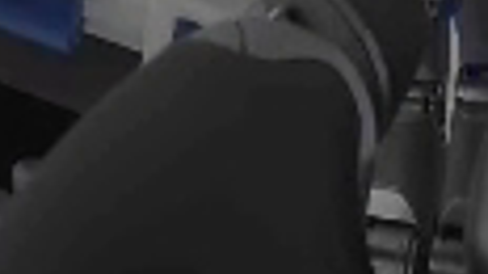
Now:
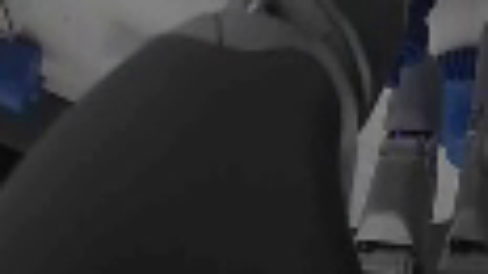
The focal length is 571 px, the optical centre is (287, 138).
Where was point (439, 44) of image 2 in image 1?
out of view
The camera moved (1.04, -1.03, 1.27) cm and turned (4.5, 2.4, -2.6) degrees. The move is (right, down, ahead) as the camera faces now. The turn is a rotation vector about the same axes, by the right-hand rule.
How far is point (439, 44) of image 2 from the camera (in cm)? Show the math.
Same point in image 1: out of view, so can't triangulate
Depth ≈ 17.7 cm
